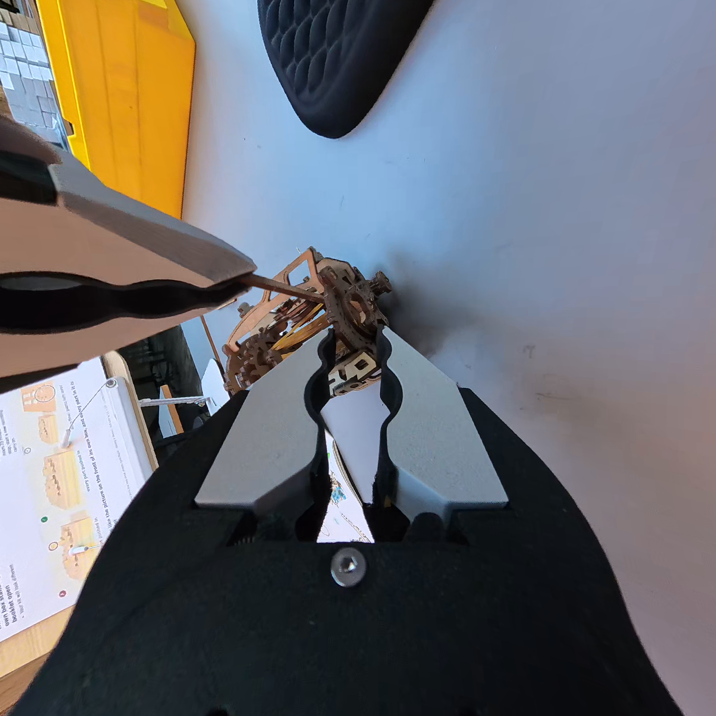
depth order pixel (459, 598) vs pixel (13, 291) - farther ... Pixel (13, 291)
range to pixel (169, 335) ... 4.47 meters
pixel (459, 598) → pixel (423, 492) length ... 0.02 meters
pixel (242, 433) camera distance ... 0.08 meters
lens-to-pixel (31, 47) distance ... 2.05 meters
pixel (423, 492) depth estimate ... 0.07 meters
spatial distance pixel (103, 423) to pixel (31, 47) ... 3.34 meters
